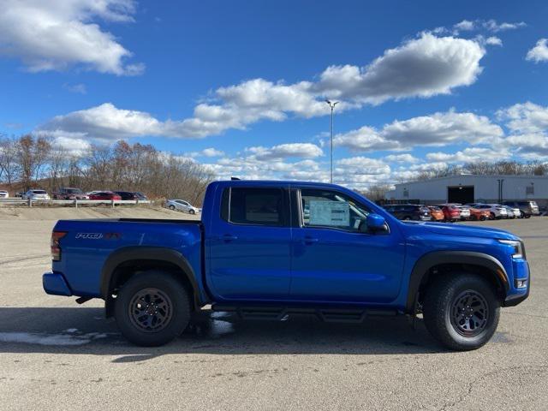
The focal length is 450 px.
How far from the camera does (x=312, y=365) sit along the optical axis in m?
4.62

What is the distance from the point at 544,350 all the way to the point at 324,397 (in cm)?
287

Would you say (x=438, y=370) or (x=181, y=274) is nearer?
(x=438, y=370)

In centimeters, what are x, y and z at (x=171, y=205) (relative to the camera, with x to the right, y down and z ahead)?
(-1194, -5, 5259)

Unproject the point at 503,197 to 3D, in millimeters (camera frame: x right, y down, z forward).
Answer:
(37731, -1340, 74250)

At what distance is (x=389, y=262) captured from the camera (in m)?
4.94

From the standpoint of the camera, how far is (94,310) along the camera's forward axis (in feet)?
23.0

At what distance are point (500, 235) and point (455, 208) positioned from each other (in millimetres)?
36776

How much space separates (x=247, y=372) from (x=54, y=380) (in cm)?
180

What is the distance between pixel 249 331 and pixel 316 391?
2024 millimetres

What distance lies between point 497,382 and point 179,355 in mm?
3201

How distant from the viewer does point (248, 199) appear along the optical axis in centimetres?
528

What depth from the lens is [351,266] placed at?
496 cm

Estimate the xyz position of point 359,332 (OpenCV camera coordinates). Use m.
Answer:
(1.11, 1.65, 5.85)

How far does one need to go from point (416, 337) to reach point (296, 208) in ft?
7.41

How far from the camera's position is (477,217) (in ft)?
142

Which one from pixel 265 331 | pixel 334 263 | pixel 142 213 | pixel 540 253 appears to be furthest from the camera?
pixel 142 213

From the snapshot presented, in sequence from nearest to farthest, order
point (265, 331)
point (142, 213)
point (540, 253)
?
1. point (265, 331)
2. point (540, 253)
3. point (142, 213)

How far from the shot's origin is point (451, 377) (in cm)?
432

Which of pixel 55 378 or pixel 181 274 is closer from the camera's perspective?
pixel 55 378

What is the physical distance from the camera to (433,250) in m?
4.91

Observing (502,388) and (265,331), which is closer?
(502,388)

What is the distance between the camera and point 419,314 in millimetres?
6750
